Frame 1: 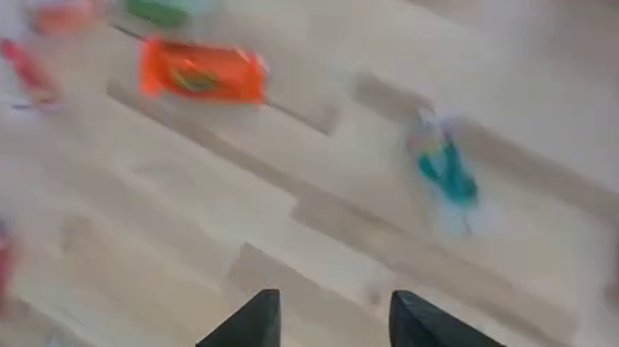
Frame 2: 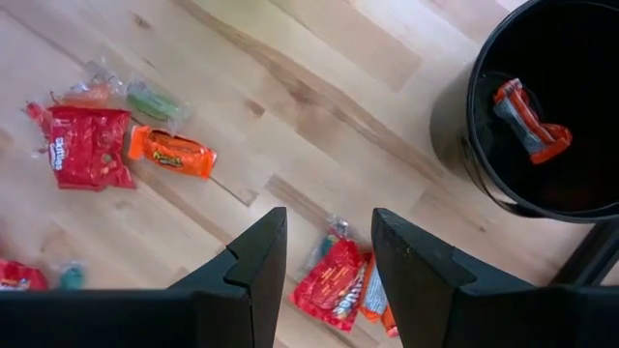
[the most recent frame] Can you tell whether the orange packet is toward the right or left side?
left
